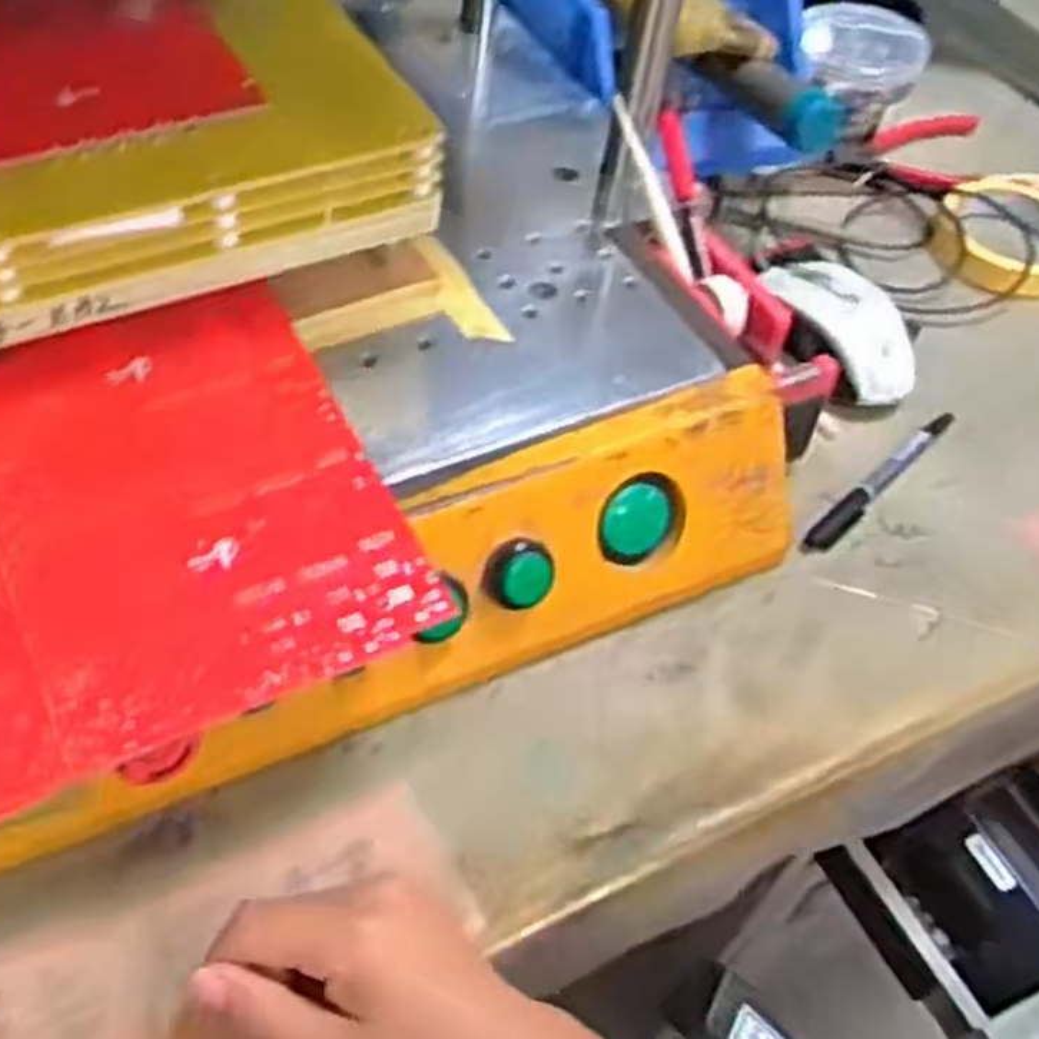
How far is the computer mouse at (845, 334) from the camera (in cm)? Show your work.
Edge pixels: (804, 260), (897, 405)
True size parallel to the image plane ≈ 10.2 cm
Size in pixels = sqrt((897 - 804)^2 + (405 - 260)^2) = 172 px
Focal length ≈ 1130 px
Depth = focal length * true size / size in pixels = 1130 * 10.2 / 172 = 67.0 cm
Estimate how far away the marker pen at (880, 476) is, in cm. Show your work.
Edge pixels: (805, 552), (953, 413)
True size parallel to the image plane ≈ 11.2 cm
Size in pixels = sqrt((953 - 805)^2 + (552 - 413)^2) = 203 px
Depth = focal length * true size / size in pixels = 1130 * 11.2 / 203 = 62.3 cm
